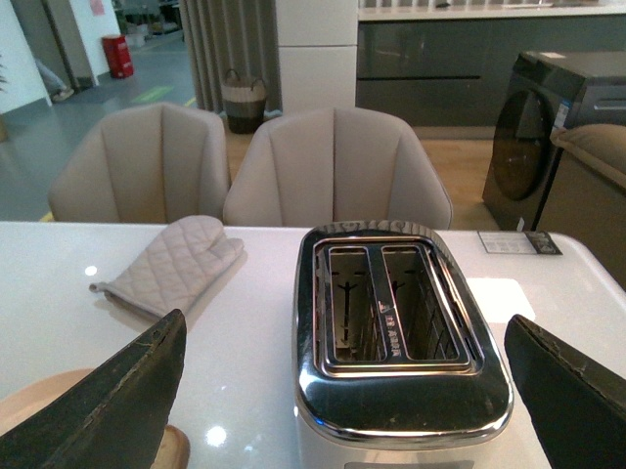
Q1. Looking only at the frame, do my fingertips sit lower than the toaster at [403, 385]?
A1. No.

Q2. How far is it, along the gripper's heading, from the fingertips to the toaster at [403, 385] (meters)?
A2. I'd say 0.100 m.

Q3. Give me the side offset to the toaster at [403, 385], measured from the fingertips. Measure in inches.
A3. Roughly 2.1 in to the right for the toaster at [403, 385].

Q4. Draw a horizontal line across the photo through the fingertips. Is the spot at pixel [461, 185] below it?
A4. No.

